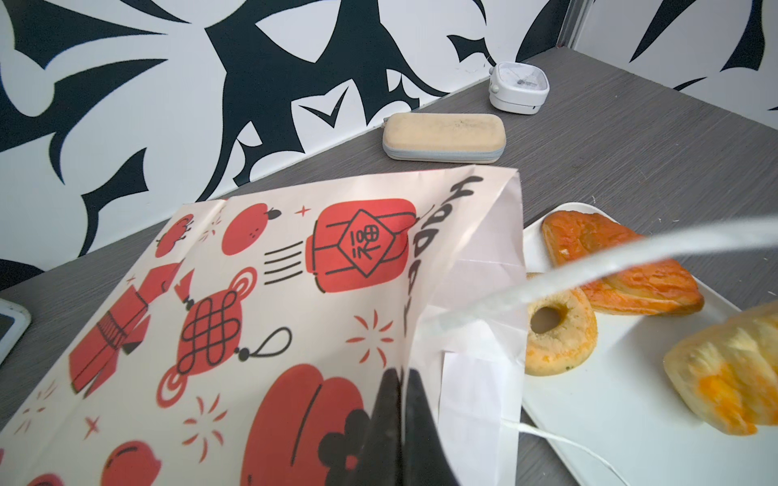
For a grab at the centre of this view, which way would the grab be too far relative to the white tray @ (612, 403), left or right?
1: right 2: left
2
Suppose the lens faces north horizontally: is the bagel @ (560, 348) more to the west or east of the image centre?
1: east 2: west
1
